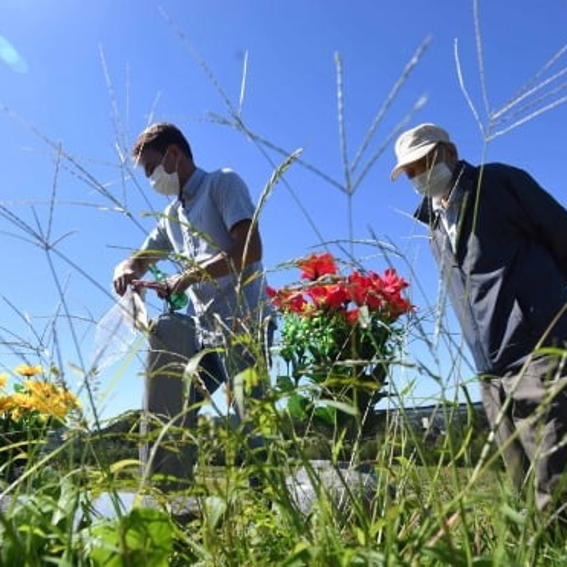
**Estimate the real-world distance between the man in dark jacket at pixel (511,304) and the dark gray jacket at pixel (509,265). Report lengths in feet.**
0.5 feet

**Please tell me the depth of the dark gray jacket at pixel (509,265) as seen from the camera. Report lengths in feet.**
7.7 feet

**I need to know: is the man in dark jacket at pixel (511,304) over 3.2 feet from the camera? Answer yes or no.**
Yes

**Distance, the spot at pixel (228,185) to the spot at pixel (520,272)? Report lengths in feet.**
3.6 feet

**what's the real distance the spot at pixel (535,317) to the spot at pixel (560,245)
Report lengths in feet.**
1.0 feet

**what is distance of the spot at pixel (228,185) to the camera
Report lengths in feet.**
7.9 feet

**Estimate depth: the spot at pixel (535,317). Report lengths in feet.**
7.4 feet

